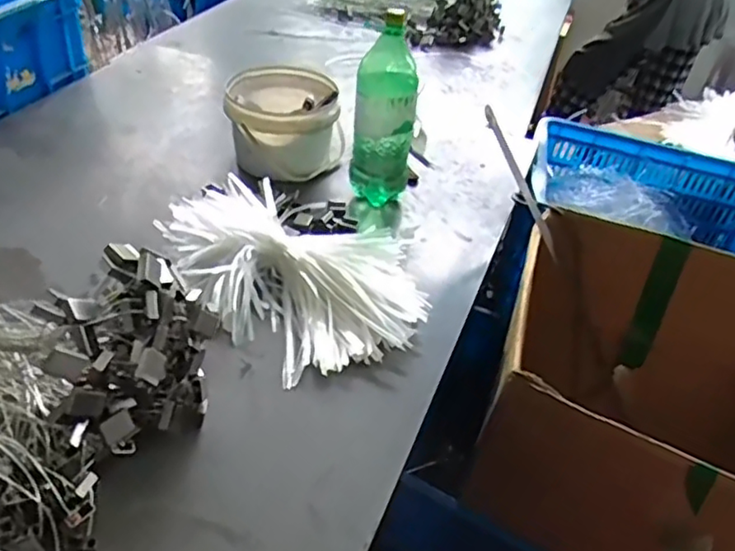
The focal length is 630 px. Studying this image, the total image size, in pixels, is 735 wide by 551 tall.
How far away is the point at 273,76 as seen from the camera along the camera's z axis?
50.31 inches

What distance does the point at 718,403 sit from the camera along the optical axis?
3.957 feet

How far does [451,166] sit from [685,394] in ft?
2.120

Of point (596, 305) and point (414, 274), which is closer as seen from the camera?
point (414, 274)

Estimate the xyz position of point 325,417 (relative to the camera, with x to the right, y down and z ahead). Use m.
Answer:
(-0.051, 0.171, 0.763)

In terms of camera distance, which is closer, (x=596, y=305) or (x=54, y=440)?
(x=54, y=440)

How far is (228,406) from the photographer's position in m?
0.762

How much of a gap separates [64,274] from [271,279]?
0.332 metres

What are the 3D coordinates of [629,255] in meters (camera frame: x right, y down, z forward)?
(0.481, -0.037, 1.163)

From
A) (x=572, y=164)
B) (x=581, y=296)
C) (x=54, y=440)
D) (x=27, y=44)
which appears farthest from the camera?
(x=572, y=164)

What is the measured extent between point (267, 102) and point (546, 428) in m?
0.849

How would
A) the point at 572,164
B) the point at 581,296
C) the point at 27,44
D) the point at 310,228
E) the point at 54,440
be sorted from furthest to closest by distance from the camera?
the point at 572,164 > the point at 27,44 > the point at 581,296 > the point at 310,228 > the point at 54,440

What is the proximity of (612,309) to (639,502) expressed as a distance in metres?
0.470

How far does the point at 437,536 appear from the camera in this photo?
114.6cm

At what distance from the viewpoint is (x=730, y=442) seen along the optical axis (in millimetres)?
1203

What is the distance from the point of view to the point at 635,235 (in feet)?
3.749

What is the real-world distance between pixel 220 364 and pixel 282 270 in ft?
0.639

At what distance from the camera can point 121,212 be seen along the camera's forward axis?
1076 millimetres

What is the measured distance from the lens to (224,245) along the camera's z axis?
939 mm

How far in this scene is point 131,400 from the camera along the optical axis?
689 millimetres

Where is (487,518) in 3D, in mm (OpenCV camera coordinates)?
(194, 393, 1029)

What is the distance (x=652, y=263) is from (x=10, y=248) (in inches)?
43.90

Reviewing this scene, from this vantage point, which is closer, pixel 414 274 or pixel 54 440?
pixel 54 440
